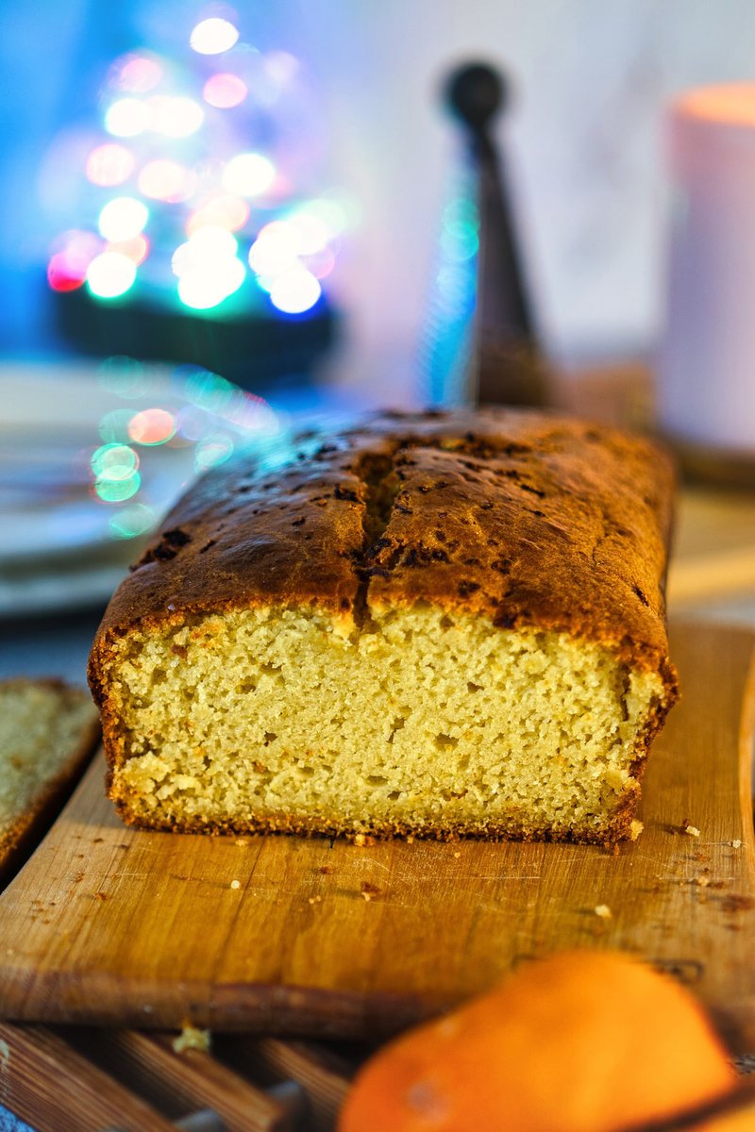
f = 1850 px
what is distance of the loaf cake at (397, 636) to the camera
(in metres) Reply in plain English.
The loaf cake at (397, 636) is at a depth of 0.340 m.
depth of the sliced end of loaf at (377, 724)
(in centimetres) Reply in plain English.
The depth of the sliced end of loaf at (377, 724) is 35.0 cm.
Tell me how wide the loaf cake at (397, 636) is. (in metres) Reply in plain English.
Edge to edge, the loaf cake at (397, 636) spans 0.109 m.
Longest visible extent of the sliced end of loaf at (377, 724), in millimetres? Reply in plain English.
The maximum extent of the sliced end of loaf at (377, 724) is roughly 104 mm.
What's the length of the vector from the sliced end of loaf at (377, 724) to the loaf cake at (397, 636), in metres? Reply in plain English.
The segment joining the sliced end of loaf at (377, 724) and the loaf cake at (397, 636) has a length of 0.020 m.
